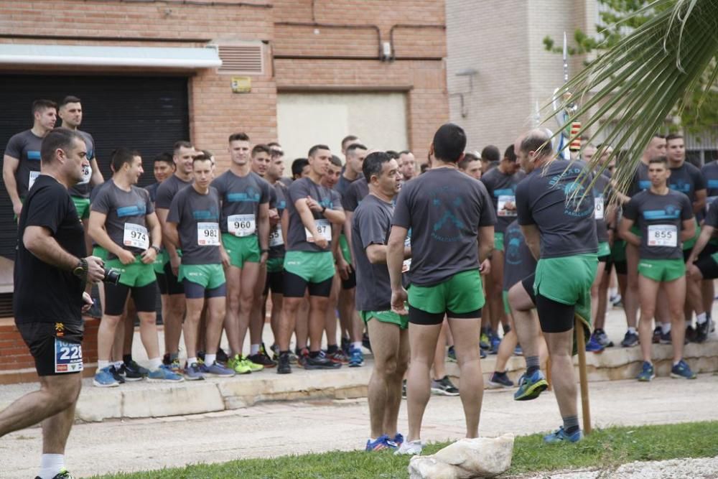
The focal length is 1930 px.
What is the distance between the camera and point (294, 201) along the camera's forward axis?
1993 centimetres

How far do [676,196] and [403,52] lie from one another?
34.9ft

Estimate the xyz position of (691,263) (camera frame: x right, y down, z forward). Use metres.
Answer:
(3.80, 0.28, 22.03)

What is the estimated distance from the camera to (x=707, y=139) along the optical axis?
38.3 m

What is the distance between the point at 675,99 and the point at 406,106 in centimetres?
2102

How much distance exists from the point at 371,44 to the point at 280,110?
1879 mm

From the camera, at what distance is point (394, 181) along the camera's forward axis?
13645 millimetres

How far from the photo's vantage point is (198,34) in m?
27.3

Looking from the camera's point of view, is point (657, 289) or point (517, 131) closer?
point (657, 289)

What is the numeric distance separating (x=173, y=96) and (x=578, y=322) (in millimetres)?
14643

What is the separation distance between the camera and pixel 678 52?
10.1m

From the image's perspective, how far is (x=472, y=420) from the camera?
12.5m

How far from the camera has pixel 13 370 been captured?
18.9 meters

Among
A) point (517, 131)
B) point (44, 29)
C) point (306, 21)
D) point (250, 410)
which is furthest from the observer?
point (517, 131)

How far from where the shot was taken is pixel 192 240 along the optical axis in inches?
737

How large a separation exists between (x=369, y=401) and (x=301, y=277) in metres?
6.63

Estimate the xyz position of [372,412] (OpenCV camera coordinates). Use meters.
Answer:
(0.09, 1.18, 13.12)

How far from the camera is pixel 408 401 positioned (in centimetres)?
1250

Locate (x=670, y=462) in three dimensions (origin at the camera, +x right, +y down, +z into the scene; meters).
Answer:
(1.94, 1.39, 12.01)

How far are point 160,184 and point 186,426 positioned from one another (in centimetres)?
381

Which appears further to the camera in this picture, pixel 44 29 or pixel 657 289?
pixel 44 29

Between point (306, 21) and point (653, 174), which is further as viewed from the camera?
point (306, 21)

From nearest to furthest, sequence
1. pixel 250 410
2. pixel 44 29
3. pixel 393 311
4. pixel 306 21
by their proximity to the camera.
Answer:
pixel 393 311 → pixel 250 410 → pixel 44 29 → pixel 306 21
